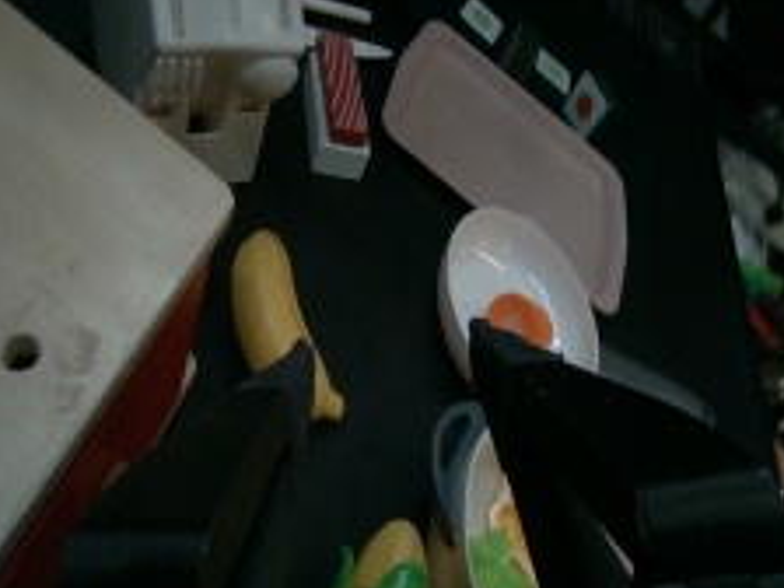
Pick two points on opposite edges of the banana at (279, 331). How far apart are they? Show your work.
Physical span ≈ 3.1 cm
Endpoints: (243, 345), (305, 322)
Apparent span = √((305 − 243)² + (345 − 322)²) = 66 px
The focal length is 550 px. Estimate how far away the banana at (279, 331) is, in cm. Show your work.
Depth = focal length × physical span ÷ apparent span = 550 × 3.1 ÷ 66 = 25.8 cm
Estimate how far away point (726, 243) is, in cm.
51.5
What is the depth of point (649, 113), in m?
0.554
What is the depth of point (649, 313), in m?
0.423
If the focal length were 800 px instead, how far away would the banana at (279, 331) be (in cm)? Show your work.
Depth = focal length × physical span ÷ apparent span = 800 × 3.1 ÷ 66 = 37.6 cm
